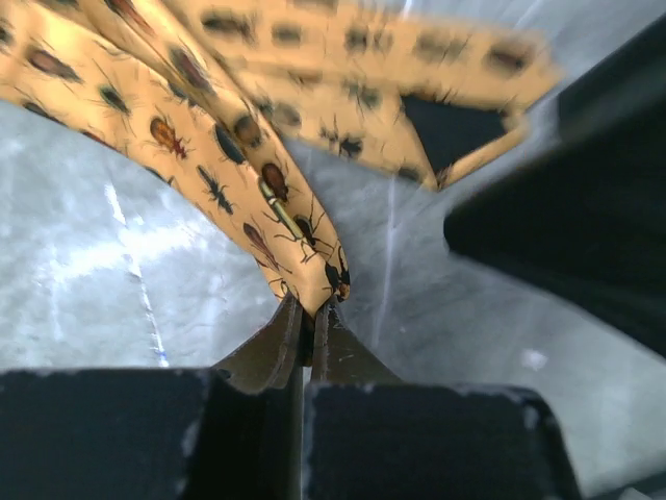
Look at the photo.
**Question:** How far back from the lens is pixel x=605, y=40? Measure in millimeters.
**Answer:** 209 millimeters

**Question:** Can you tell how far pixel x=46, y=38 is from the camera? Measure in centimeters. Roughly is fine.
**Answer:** 17 centimeters

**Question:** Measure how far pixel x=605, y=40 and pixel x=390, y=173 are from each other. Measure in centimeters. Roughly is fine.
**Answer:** 13 centimeters

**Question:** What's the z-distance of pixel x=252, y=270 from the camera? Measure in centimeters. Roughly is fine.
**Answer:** 19 centimeters

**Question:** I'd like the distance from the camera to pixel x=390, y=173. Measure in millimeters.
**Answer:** 198 millimeters

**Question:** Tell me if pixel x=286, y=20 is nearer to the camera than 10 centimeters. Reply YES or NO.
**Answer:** NO

